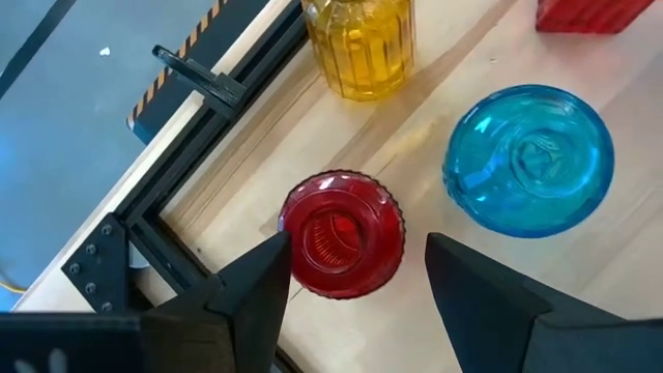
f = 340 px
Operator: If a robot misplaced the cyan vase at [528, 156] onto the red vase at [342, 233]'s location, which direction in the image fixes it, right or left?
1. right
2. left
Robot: 1
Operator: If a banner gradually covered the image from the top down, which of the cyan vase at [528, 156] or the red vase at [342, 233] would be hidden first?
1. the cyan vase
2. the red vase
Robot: 1
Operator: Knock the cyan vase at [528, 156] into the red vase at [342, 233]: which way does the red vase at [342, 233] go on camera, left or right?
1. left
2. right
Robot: 1
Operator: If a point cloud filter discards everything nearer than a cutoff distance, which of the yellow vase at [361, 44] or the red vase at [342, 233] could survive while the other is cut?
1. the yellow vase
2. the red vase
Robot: 1
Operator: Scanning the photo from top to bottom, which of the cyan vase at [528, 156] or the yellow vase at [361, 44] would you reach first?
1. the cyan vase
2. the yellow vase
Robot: 2
